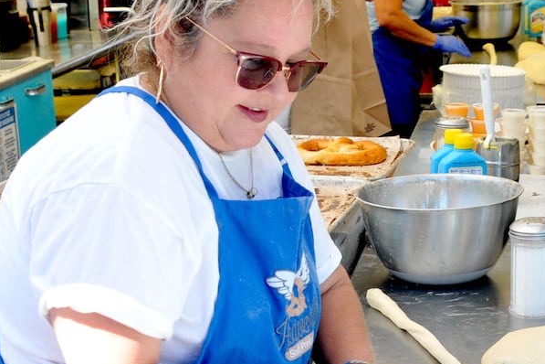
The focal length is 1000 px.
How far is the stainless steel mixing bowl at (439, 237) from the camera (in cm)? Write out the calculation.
Edge pixels: (357, 193), (521, 193)
True size ≈ 35.8 cm
Size in pixels = 521 − 357 = 164 px
Depth = focal length × true size ÷ size in pixels = 1000 × 35.8 ÷ 164 = 218.3 cm
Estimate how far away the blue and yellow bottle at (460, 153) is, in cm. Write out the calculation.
Edge pixels: (439, 165), (486, 165)
True size ≈ 11.8 cm
Size in pixels = 486 − 439 = 47 px
Depth = focal length × true size ÷ size in pixels = 1000 × 11.8 ÷ 47 = 251.1 cm
